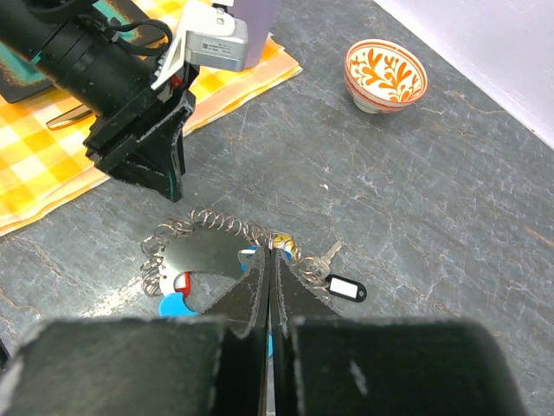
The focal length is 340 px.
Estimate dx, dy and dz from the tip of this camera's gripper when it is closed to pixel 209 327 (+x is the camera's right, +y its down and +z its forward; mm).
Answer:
(-5, -9, -114)

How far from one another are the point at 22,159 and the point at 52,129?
0.046 m

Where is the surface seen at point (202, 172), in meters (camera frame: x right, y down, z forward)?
(-0.086, -0.043, 0.396)

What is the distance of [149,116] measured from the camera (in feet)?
0.864

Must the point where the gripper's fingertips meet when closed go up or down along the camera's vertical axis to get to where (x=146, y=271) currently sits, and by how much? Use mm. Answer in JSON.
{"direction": "down", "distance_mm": 42}

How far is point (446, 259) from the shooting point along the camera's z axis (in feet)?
1.322

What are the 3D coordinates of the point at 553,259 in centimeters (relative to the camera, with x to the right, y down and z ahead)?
(35.8, 6.5, 43.1)

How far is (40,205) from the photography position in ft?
1.120

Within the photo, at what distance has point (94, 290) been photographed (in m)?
0.321

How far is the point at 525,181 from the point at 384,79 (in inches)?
9.86

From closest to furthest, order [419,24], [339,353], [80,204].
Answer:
[339,353] → [80,204] → [419,24]

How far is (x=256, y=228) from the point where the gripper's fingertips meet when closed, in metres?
0.229

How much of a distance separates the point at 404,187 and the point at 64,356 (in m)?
0.449

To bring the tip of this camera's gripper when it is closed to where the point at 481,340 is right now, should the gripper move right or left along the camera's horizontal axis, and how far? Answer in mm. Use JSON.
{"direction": "right", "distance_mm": 22}

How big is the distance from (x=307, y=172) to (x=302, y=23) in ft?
0.924

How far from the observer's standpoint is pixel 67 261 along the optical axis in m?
0.328

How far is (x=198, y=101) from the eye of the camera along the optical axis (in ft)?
1.422

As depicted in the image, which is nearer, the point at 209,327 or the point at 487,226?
the point at 209,327

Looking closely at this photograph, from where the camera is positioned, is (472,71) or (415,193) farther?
(472,71)

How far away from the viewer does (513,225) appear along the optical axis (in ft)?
1.454

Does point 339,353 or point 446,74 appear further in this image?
point 446,74

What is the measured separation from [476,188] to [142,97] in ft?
1.421

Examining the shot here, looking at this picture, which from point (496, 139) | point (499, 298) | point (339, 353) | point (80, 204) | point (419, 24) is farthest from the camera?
point (419, 24)

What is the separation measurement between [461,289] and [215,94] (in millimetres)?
386

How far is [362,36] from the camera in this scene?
0.557m

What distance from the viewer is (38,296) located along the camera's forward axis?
310 millimetres

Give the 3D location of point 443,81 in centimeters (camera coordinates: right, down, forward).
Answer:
(27.2, -20.5, 54.3)
